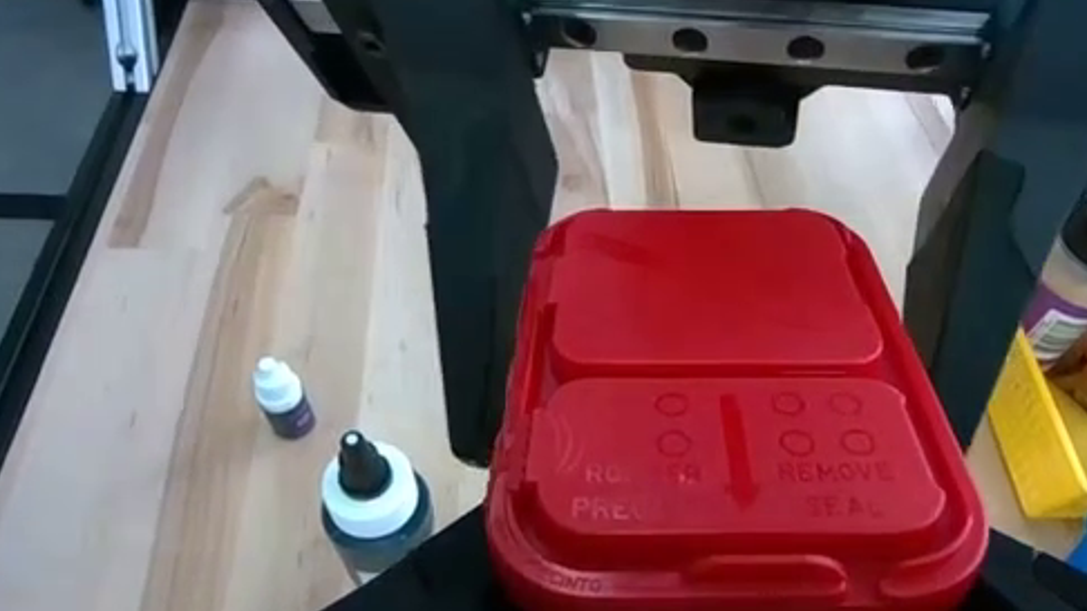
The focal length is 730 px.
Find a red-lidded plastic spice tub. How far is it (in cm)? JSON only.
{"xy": [741, 524], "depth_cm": 6.2}
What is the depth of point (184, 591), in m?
0.28
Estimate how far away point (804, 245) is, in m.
0.09
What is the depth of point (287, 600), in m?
0.29
